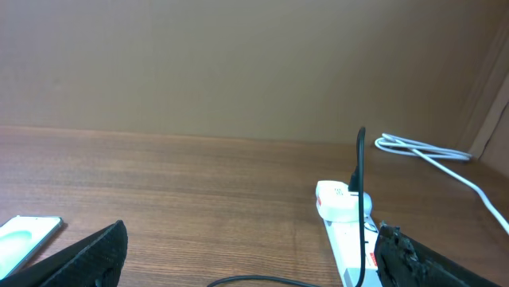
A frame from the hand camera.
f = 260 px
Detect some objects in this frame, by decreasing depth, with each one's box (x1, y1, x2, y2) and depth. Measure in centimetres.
white cable: [375, 133, 509, 234], 63.1 cm
white power strip: [317, 181, 382, 287], 34.1 cm

